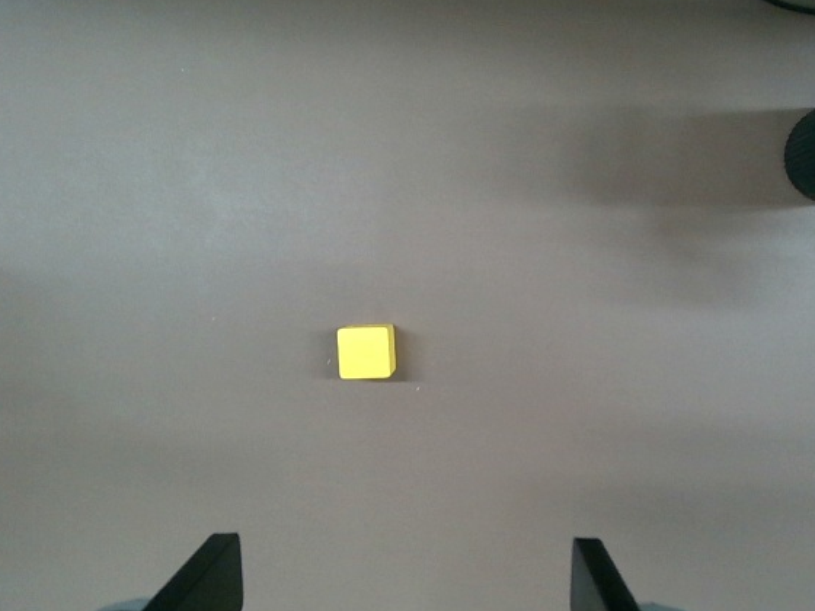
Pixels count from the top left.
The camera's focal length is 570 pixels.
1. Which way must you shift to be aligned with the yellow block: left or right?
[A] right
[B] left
[B]
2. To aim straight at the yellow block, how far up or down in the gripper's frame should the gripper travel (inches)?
Up 0.7 in.
